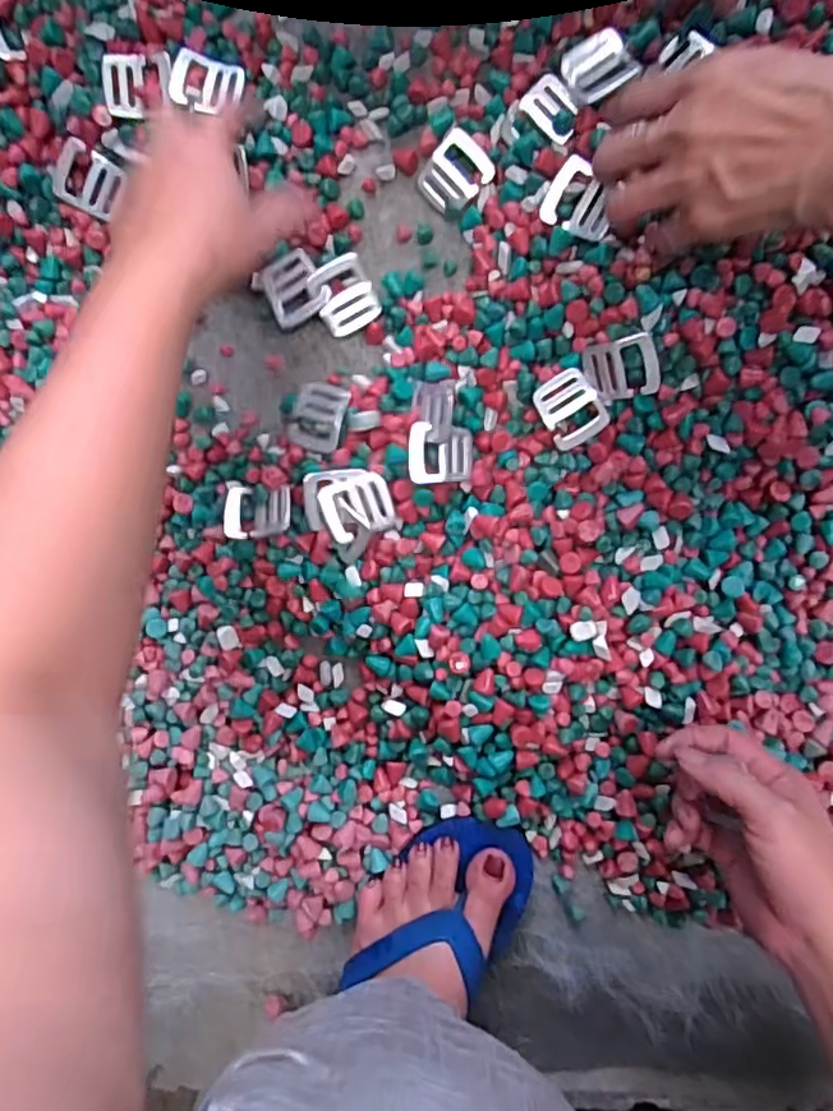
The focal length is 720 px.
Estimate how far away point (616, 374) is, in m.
0.438
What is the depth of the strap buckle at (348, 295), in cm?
47.1
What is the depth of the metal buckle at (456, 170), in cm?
46.5
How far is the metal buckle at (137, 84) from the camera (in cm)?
45.4
